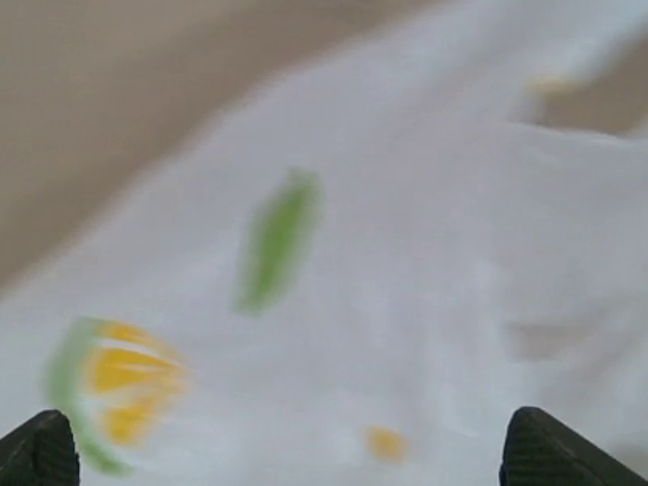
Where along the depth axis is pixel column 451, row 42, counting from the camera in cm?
~31.1 cm.
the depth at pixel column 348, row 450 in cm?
~28.7 cm.
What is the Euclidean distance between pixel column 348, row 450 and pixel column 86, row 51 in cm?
~24.0 cm.
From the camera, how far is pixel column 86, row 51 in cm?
~31.5 cm.
